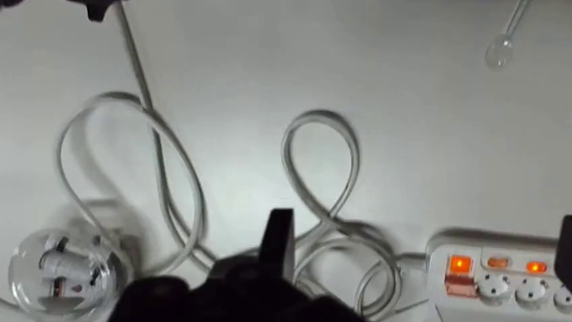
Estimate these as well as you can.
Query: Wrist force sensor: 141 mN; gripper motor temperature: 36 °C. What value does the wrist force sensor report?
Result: The wrist force sensor reports 141 mN.
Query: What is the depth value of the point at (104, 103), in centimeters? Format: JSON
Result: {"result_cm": 60.8}
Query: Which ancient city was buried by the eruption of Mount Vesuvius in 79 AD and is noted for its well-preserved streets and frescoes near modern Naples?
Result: The city was Pompeii.
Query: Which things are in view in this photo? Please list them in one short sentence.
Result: The photo shows a looped pale cable, a white power strip, a clear rounded object over a white fitting, a small clear bulb-shaped item, and dark gripper parts, all against a pale surface.
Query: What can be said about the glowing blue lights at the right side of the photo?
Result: The glowing lights at the right side are orange rather than blue.
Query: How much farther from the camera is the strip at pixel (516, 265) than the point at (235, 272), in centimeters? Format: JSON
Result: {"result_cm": 40.3}
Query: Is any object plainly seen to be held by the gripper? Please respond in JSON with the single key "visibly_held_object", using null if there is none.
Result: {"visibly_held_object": null}
